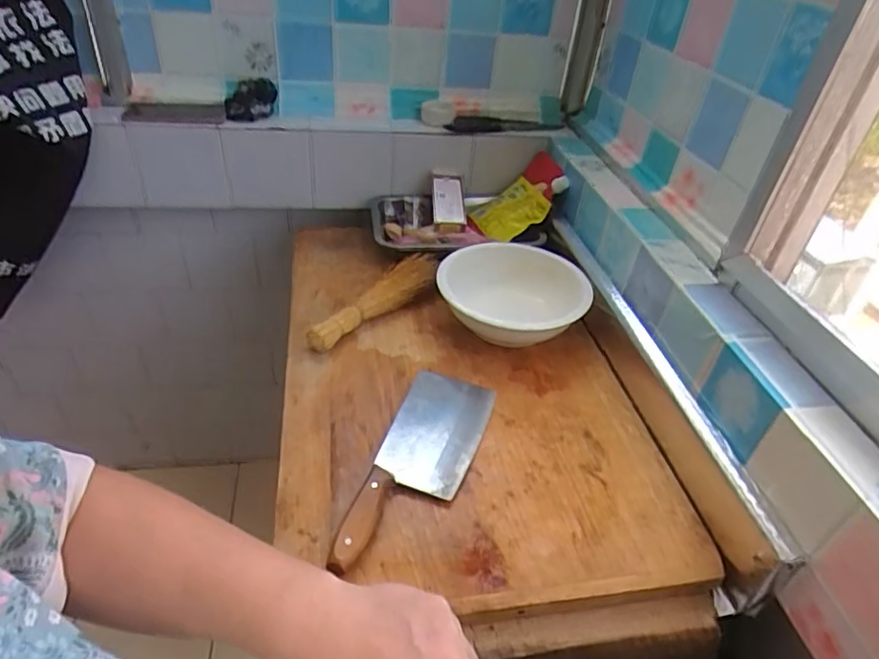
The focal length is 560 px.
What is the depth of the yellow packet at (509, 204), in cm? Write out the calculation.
Opposite edges: (481, 233), (542, 188)
Actual span: about 14.0 cm
Apparent span = sqrt((542 - 481)^2 + (233 - 188)^2) = 76 px
Depth = focal length * actual span / apparent span = 560 * 14.0 / 76 = 103.2 cm
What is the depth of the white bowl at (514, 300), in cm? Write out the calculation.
Opposite edges: (436, 282), (591, 304)
Actual span: about 23.4 cm
Apparent span = sqrt((591 - 436)^2 + (304 - 282)^2) = 157 px
Depth = focal length * actual span / apparent span = 560 * 23.4 / 157 = 83.5 cm
